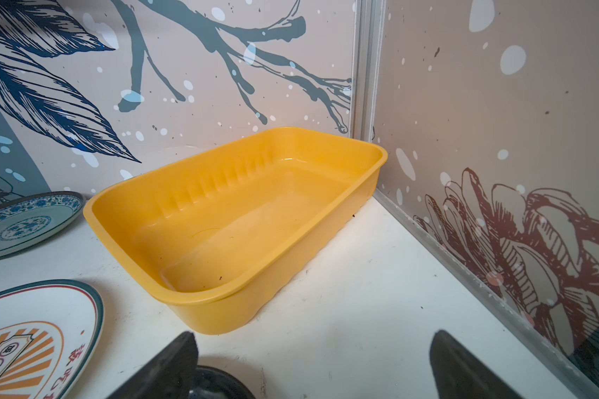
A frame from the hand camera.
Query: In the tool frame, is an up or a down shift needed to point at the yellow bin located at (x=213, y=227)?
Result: down
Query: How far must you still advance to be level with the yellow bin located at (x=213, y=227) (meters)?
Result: 0.223
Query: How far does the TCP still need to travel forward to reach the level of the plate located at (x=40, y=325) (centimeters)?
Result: 9.4
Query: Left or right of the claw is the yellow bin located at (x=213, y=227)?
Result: left
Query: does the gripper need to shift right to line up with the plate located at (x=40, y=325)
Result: no
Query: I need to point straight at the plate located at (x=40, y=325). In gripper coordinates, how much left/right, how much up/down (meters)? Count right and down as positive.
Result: (-0.258, 0.107)
